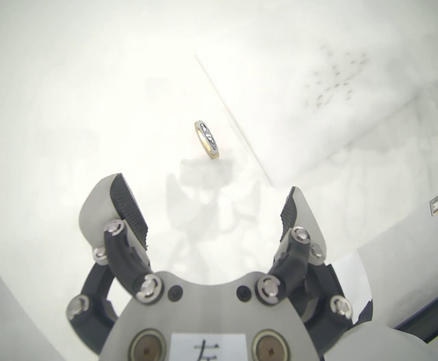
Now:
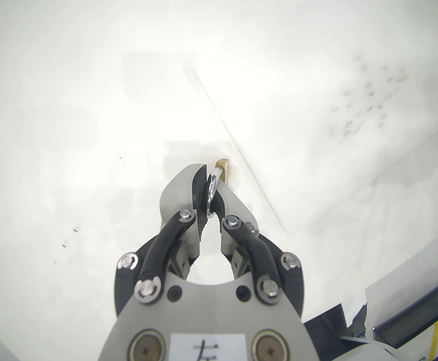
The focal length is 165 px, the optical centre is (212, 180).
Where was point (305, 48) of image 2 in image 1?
[280, 41]
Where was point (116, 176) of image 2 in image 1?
[137, 138]
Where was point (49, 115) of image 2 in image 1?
[89, 91]
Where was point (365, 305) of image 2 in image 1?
[371, 301]
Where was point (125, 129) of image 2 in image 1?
[145, 101]
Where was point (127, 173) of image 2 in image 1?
[145, 135]
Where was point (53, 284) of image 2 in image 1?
[77, 233]
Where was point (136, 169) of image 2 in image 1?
[153, 132]
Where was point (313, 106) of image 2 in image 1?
[289, 83]
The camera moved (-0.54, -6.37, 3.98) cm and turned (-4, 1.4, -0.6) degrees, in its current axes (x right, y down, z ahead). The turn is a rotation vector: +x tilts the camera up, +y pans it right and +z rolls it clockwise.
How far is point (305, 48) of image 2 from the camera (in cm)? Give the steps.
Match in image 1: (280, 41)
Lens distortion: too large to triangulate
Depth by eye ≈ 14.9 cm
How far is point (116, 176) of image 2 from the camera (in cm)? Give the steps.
Match in image 1: (137, 138)
Lens distortion: small
Without the rotation = (137, 138) rotated by (4, -1.4, 0.6) degrees = (131, 124)
Shift in y = 124 - 176 = -52 px
Pixels from centre = 124 - 180 = -56 px
Depth = (focal length × move down - pixels from centre × move ahead) / shift = (165 × (-6.37) - (-56) × 3.98) / (-52) = (-1051.05 - (-222.88)) / (-52) = -828.17 / (-52) = 15.9 cm
